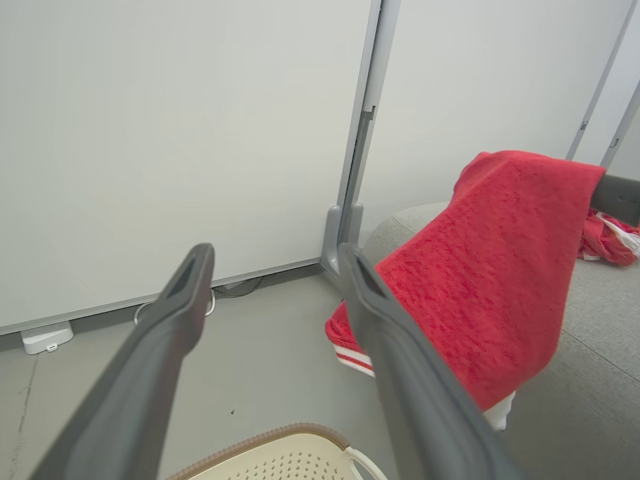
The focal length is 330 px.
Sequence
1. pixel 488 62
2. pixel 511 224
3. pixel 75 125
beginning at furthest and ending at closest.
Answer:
pixel 488 62, pixel 75 125, pixel 511 224

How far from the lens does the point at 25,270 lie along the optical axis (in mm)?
541

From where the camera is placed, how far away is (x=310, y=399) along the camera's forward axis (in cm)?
63.7

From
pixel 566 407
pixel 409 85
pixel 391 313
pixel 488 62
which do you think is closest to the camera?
pixel 391 313

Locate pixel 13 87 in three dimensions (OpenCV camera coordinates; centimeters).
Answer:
(-45.3, -22.7, 41.9)

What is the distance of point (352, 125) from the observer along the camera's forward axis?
782 millimetres

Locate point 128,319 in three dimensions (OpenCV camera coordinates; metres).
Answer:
(-0.450, 0.189, 0.729)

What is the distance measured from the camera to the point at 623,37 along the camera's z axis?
3.637 ft

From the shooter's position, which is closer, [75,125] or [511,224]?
[511,224]

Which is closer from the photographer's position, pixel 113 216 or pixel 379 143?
pixel 113 216

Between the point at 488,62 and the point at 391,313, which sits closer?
the point at 391,313

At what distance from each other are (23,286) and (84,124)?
1.088ft

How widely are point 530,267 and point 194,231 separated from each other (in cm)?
62.8

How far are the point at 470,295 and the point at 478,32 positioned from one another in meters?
0.89

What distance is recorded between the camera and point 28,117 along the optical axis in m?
0.45

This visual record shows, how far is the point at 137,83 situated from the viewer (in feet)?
1.66

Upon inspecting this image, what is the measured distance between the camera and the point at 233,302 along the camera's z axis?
2.746 ft

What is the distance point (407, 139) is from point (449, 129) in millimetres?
155

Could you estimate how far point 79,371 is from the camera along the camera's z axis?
59.8cm

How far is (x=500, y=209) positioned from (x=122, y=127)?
0.57m

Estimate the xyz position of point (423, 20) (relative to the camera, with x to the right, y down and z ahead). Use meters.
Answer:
(0.234, -0.499, 0.741)

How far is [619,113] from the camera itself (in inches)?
45.90

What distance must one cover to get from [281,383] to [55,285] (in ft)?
1.59
